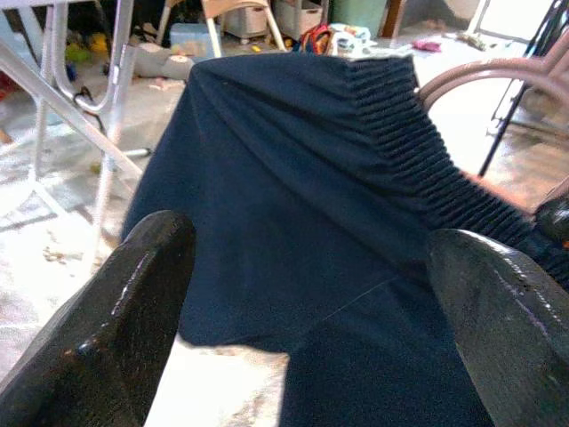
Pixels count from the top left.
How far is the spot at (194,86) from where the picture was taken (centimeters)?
Around 24.9 centimeters.
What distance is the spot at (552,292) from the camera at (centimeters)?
Around 6.6 centimeters.
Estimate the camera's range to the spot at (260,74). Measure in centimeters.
Around 21.4 centimeters.
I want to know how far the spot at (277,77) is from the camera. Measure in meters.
Around 0.207 meters.
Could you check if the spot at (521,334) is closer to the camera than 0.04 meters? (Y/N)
N.
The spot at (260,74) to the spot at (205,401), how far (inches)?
Around 29.6 inches.
